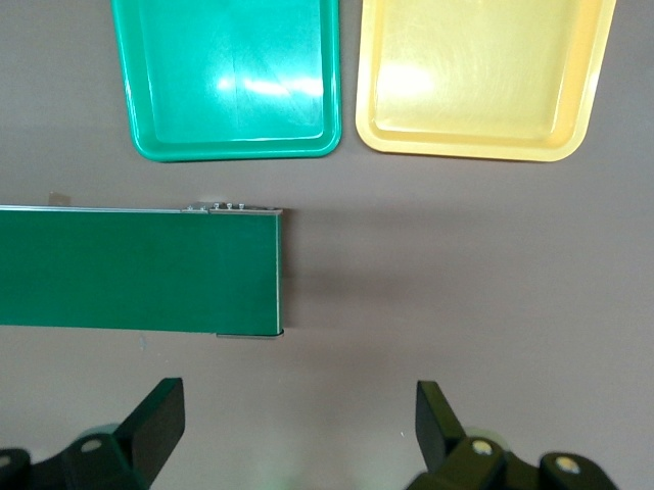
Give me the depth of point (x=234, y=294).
47.3 cm.
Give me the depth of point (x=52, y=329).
57.5 cm.
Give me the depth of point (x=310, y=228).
51.7 cm.
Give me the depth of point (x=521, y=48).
45.0 cm.
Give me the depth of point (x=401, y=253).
52.0 cm.
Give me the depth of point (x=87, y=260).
46.7 cm.
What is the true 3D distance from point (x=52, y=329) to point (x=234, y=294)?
31.6 cm.
